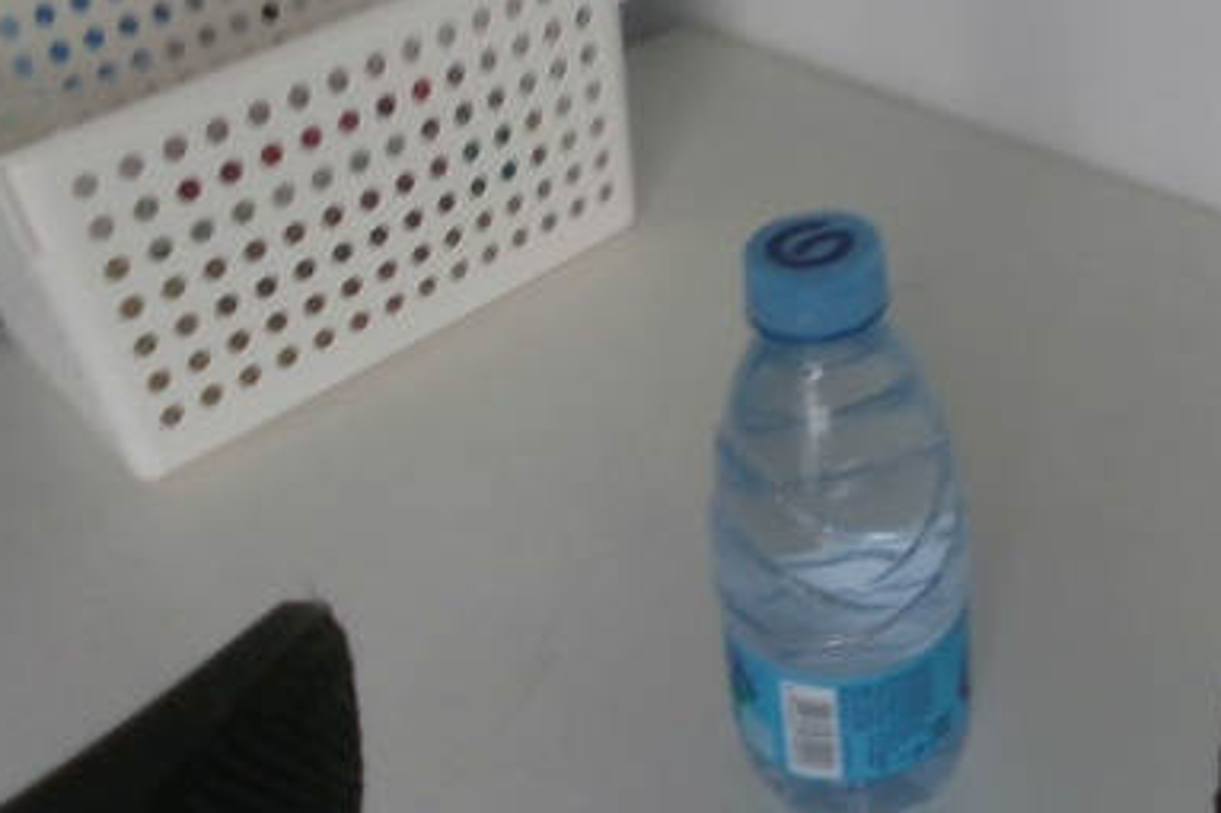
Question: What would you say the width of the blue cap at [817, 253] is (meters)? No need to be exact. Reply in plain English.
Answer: Edge to edge, the blue cap at [817, 253] spans 0.03m.

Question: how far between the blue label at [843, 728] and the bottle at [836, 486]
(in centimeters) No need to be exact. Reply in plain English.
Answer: The Euclidean distance from the blue label at [843, 728] to the bottle at [836, 486] measures 7cm.

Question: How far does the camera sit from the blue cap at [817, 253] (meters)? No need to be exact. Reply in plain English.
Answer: The blue cap at [817, 253] sits 0.33m from the camera.

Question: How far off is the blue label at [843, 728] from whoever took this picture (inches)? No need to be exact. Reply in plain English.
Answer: From the lens, the blue label at [843, 728] is about 15in away.

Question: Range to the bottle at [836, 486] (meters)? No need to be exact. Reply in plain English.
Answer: The camera sees the bottle at [836, 486] at a depth of 0.34m.

